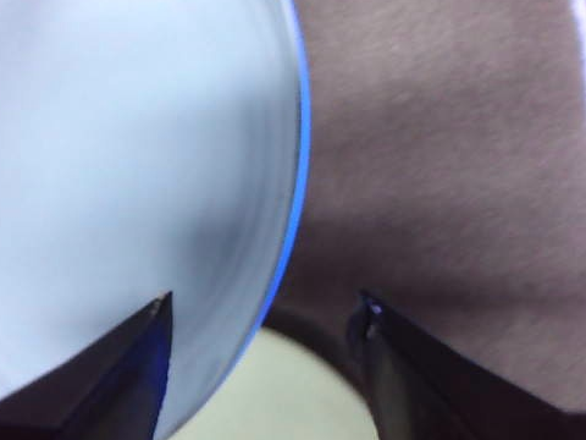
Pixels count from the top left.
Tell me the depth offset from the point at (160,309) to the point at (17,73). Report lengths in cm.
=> 11.1cm
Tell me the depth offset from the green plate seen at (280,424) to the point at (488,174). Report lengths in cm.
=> -6.1cm
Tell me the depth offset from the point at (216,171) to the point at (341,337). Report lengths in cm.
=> 6.4cm
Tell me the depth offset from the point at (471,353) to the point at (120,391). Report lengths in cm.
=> -14.5cm
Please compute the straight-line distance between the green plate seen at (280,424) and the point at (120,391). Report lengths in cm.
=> 21.5cm
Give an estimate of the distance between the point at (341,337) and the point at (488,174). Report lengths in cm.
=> 10.4cm
